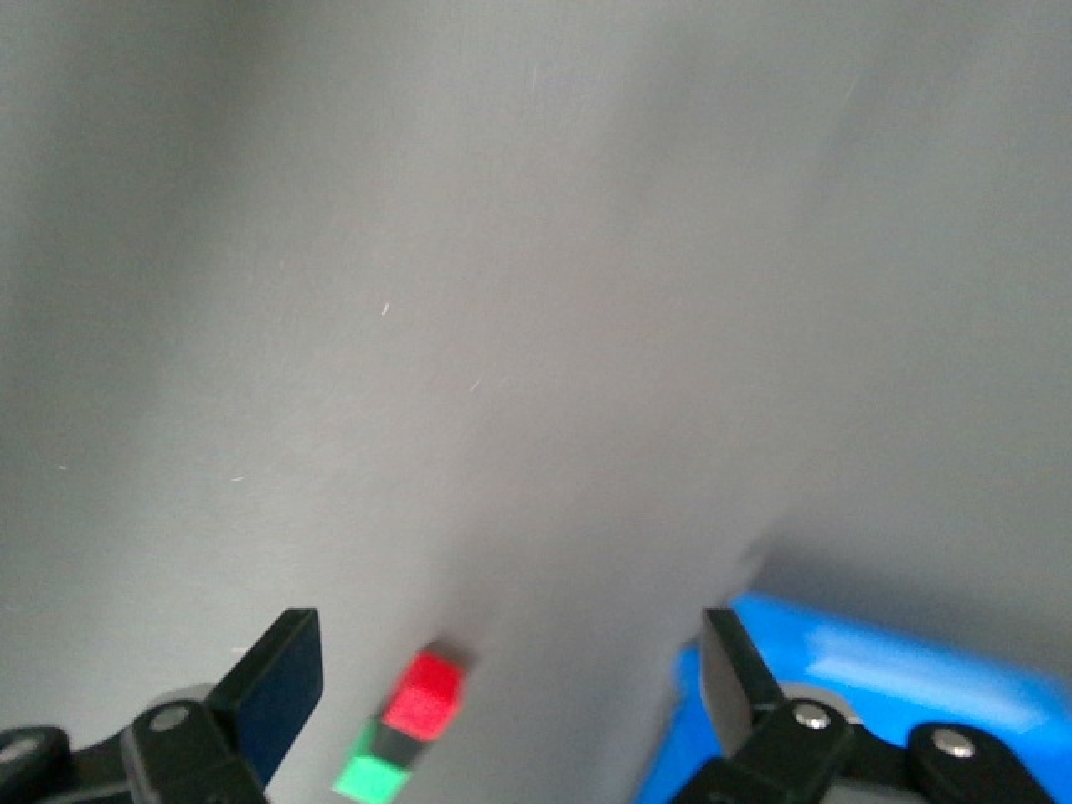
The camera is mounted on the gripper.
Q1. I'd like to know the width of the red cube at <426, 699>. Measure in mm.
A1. 46 millimeters

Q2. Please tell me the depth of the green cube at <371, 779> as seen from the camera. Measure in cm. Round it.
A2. 45 centimeters

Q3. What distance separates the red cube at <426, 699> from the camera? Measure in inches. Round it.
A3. 17 inches

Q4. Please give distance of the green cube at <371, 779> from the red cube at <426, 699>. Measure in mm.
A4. 82 millimeters

